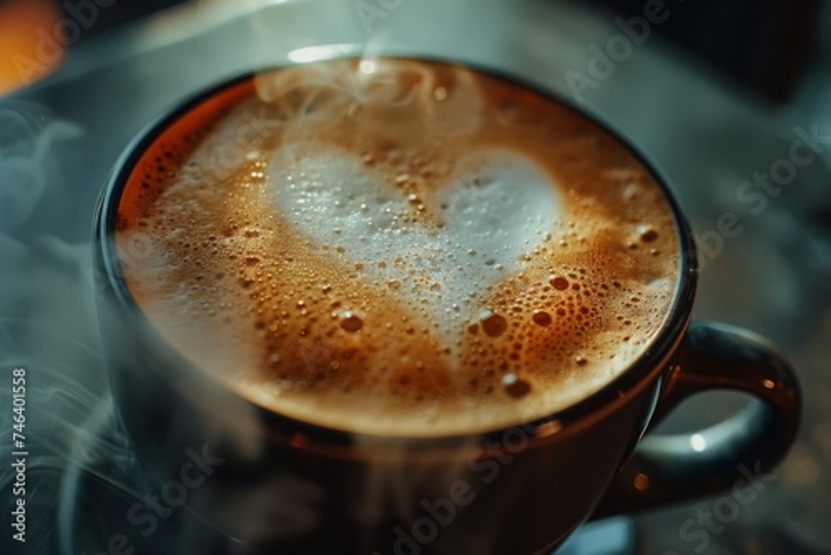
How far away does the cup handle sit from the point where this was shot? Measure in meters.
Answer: The depth is 0.235 m.
